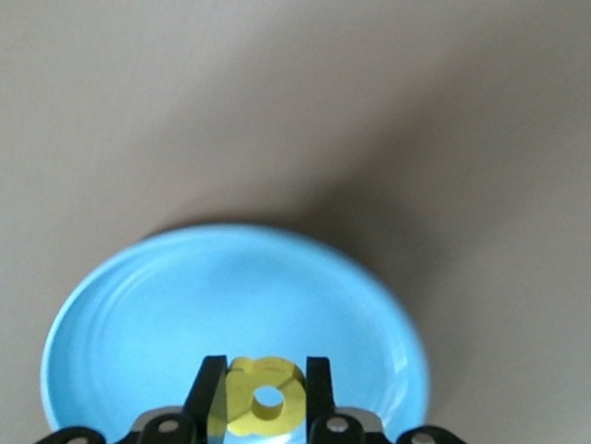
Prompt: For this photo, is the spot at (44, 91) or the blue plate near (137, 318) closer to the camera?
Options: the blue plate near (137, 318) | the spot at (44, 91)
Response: the spot at (44, 91)

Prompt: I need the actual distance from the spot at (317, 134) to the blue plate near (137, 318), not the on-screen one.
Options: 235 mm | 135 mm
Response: 135 mm

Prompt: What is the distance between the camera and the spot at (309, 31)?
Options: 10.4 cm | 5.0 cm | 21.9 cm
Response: 21.9 cm

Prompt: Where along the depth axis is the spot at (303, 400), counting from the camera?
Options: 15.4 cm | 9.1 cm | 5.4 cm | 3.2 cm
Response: 15.4 cm

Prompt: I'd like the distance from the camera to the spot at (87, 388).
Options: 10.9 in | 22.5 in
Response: 10.9 in

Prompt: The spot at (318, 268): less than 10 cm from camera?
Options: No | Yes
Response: No

